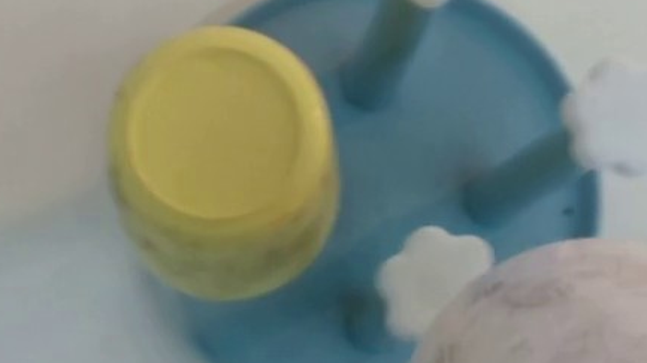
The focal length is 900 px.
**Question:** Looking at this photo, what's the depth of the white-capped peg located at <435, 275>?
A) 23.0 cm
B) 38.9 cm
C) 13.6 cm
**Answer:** A

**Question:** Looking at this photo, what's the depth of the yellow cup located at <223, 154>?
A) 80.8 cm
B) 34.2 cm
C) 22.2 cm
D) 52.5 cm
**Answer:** C

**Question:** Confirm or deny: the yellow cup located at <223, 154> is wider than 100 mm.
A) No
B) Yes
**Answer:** A

